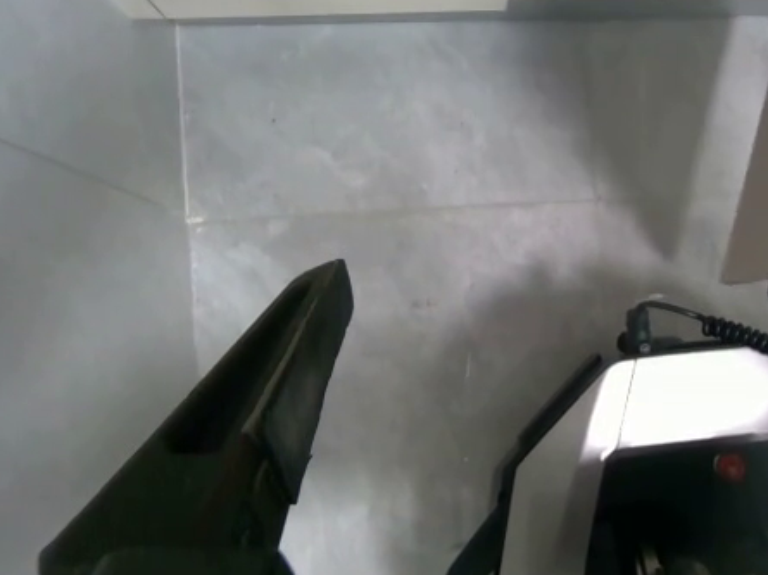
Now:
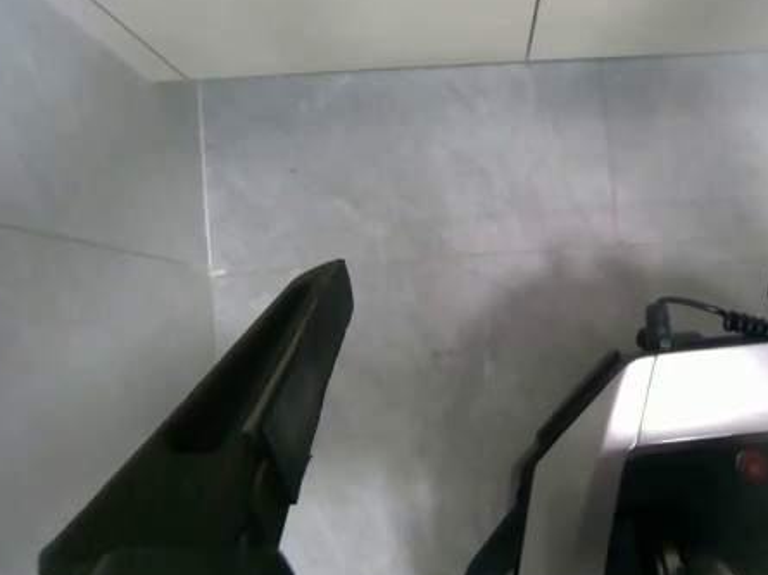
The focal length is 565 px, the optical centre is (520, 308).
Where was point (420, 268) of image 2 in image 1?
[400, 220]
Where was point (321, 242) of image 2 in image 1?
[300, 192]
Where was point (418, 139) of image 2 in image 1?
[399, 91]
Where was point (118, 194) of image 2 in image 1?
[94, 123]
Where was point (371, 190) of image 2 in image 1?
[352, 141]
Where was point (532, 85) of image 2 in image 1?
[513, 42]
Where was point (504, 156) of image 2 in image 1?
[485, 111]
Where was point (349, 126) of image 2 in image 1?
[330, 78]
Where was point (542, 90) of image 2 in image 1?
[523, 47]
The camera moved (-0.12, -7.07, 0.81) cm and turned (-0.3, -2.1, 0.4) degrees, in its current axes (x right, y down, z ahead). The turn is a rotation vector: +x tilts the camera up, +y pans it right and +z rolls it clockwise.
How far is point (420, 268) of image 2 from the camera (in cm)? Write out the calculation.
In image 1: (400, 220)
Lens distortion: small
Corrected for the turn = (400, 220) rotated by (0.3, 2.1, -0.4) degrees = (421, 218)
Shift in y = 218 - 268 = -50 px
Pixels from centre = 218 - 308 = -90 px
Depth = (focal length * move down - pixels from centre * move ahead) / shift = (565 * (-7.07) - (-90) * 0.81) / (-50) = (-3994.55 - (-72.9)) / (-50) = -3921.65 / (-50) = 78.4 cm
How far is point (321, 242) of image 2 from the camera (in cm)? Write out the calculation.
In image 1: (300, 192)
Lens distortion: small
Corrected for the turn = (300, 192) rotated by (0.3, 2.1, -0.4) degrees = (323, 192)
Shift in y = 192 - 242 = -50 px
Pixels from centre = 192 - 308 = -116 px
Depth = (focal length * move down - pixels from centre * move ahead) / shift = (565 * (-7.07) - (-116) * 0.81) / (-50) = (-3994.55 - (-93.96)) / (-50) = -3900.59 / (-50) = 78.0 cm
